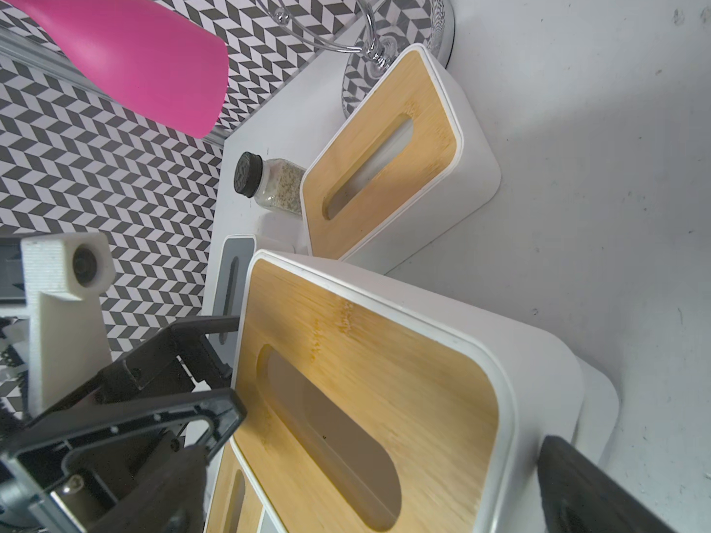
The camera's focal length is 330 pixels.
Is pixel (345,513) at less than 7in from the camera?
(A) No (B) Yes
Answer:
B
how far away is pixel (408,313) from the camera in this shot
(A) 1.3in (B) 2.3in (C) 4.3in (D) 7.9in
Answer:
C
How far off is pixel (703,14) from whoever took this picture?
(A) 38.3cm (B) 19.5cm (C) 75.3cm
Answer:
B
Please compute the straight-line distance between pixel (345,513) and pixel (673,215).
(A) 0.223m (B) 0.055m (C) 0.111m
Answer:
A
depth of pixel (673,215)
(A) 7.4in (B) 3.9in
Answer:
A
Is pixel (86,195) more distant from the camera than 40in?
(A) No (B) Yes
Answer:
A
